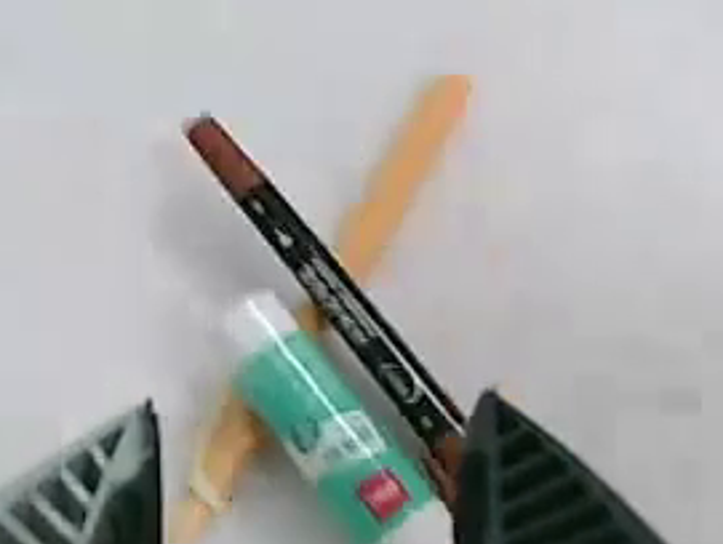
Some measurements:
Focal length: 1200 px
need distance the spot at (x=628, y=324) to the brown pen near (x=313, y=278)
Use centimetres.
The segment joining the spot at (x=628, y=324) and the brown pen near (x=313, y=278) has a length of 7.2 cm.
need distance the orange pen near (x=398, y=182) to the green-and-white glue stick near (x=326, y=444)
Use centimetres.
The segment joining the orange pen near (x=398, y=182) and the green-and-white glue stick near (x=326, y=444) has a length of 7.8 cm.
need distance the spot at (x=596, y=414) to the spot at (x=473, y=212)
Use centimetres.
The segment joining the spot at (x=596, y=414) and the spot at (x=473, y=212) has a length of 5.7 cm.
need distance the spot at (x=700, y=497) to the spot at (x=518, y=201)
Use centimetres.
The segment joining the spot at (x=700, y=497) and the spot at (x=518, y=201) has a length of 7.9 cm.
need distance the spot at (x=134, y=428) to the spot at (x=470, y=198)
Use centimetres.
The segment joining the spot at (x=134, y=428) and the spot at (x=470, y=198) has a length of 18.5 cm.
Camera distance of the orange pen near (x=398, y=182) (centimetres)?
Relative to the camera, the orange pen near (x=398, y=182) sits at a depth of 29.9 cm.
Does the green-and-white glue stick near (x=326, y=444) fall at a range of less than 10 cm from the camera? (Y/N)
N.
